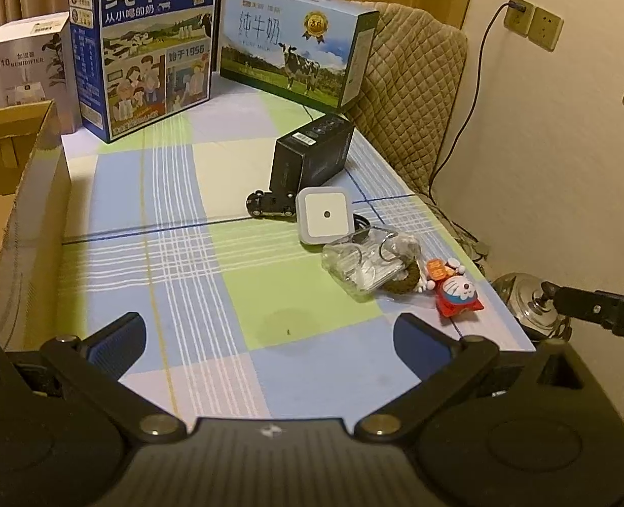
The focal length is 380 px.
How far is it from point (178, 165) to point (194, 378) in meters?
0.314

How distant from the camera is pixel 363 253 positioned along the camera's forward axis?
41.0cm

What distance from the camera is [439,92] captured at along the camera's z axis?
93.8cm

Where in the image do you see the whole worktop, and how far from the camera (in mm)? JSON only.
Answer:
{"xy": [200, 258], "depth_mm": 398}

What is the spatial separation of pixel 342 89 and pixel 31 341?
2.016 ft

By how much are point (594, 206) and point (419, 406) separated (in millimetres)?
885

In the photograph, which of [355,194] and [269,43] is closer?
[355,194]

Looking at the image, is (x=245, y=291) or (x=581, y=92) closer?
(x=245, y=291)

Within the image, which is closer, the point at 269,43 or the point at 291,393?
the point at 291,393

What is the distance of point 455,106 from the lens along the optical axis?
99.8cm

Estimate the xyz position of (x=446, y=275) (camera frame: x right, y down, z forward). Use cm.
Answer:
(15.0, 2.5, 40.2)

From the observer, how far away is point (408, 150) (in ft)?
3.395

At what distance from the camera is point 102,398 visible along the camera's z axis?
6.3 centimetres

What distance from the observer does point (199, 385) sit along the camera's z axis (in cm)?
30.3

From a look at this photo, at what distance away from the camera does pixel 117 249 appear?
38.0 centimetres

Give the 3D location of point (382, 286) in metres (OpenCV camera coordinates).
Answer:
(0.076, 0.036, 0.404)

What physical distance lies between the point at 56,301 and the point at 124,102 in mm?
323

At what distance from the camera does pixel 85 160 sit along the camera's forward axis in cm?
46.6
